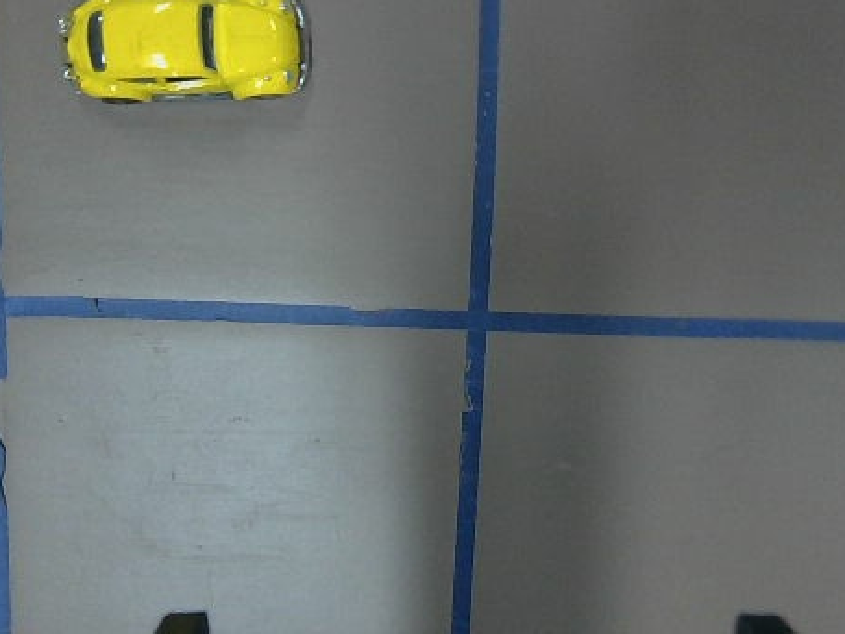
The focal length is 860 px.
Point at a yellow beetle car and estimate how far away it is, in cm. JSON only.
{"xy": [185, 47], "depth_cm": 38.4}
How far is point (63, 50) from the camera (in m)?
0.412
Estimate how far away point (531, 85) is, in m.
0.417
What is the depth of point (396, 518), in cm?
44.9
